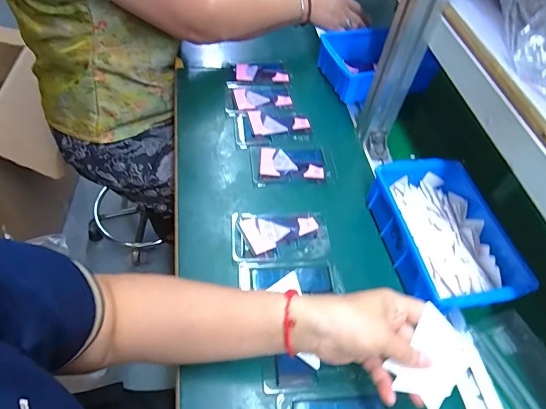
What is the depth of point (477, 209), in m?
0.465
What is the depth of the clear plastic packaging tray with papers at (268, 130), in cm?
62.9
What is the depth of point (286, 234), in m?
0.498
